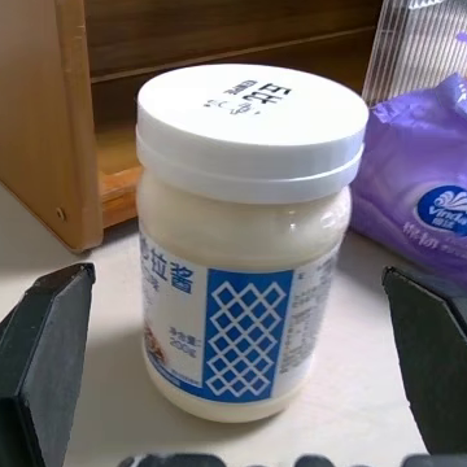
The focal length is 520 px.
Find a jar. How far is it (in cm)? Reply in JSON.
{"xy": [251, 149], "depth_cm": 10.9}
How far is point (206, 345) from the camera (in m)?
0.14
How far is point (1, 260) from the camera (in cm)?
20.2
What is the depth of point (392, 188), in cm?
21.6
